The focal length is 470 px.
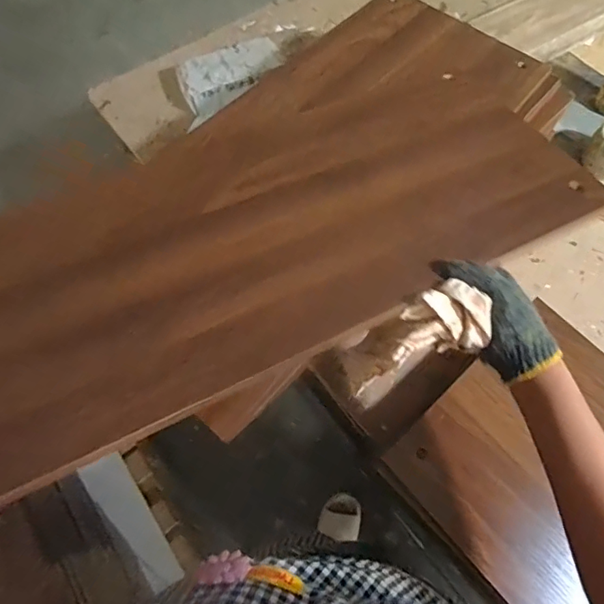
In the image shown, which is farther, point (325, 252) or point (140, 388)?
point (325, 252)

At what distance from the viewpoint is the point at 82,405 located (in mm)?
436

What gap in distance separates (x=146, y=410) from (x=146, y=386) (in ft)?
0.068

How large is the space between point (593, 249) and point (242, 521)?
1138 millimetres

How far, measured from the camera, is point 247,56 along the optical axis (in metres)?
0.850

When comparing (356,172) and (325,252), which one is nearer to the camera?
(325,252)

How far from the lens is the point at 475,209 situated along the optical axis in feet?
1.595

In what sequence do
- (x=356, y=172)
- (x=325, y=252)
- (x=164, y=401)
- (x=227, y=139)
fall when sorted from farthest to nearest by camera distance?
(x=227, y=139), (x=356, y=172), (x=325, y=252), (x=164, y=401)

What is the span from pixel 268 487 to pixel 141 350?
1066 mm

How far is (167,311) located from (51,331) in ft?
0.369

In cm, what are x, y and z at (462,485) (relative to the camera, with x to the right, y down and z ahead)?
(19.1, 21.1, 55.9)

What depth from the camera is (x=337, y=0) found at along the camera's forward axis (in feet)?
3.219

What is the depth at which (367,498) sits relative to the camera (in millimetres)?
1416

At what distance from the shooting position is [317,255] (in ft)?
1.570

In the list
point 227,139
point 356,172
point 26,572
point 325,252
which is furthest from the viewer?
point 26,572

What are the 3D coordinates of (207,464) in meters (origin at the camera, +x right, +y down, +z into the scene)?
(-0.255, 0.444, 1.410)

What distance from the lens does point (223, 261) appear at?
488mm

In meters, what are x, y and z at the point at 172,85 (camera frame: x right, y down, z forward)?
(-0.254, -0.435, 0.913)

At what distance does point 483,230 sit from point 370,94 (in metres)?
0.281

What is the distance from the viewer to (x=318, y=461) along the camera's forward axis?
1405mm

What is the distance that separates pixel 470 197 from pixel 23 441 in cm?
48.0

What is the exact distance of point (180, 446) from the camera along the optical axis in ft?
4.632

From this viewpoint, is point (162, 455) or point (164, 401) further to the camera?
point (162, 455)
